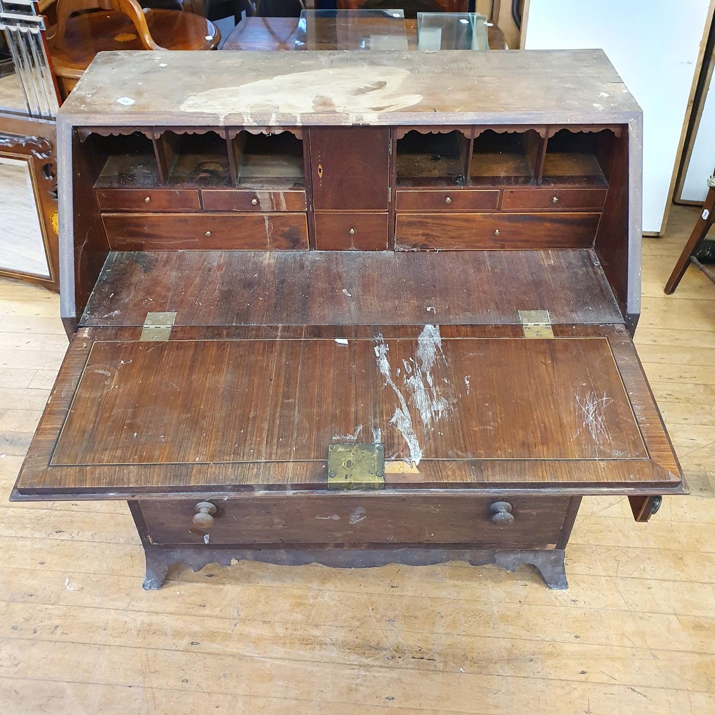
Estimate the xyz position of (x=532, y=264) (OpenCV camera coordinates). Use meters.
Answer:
(0.50, -0.27, 1.86)

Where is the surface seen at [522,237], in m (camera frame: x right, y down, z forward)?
(0.47, -0.34, 1.88)

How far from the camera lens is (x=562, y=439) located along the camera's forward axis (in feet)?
4.82

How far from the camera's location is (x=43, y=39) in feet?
7.68

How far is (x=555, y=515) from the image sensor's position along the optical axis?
5.69 ft

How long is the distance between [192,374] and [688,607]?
1.55m

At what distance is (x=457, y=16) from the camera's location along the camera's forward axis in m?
3.27

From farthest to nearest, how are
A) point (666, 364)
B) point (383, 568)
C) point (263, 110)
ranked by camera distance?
1. point (666, 364)
2. point (383, 568)
3. point (263, 110)

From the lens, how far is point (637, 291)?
1.66 metres

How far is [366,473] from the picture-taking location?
141cm

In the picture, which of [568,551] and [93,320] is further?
[568,551]

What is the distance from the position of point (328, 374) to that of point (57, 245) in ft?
5.93

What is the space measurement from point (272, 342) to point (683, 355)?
1827mm

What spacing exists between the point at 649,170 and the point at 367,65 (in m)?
1.78

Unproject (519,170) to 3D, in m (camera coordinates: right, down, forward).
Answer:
(0.46, -0.53, 1.84)

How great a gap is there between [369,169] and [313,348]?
507mm

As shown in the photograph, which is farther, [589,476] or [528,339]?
[528,339]

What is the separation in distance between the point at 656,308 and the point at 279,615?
2.06m

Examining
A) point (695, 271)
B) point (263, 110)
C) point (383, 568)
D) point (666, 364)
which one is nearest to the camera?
point (263, 110)

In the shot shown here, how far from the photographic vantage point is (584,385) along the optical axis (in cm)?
157

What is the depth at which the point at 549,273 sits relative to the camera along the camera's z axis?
1.83 m

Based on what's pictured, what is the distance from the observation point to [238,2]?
428 cm

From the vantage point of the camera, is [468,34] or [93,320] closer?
[93,320]
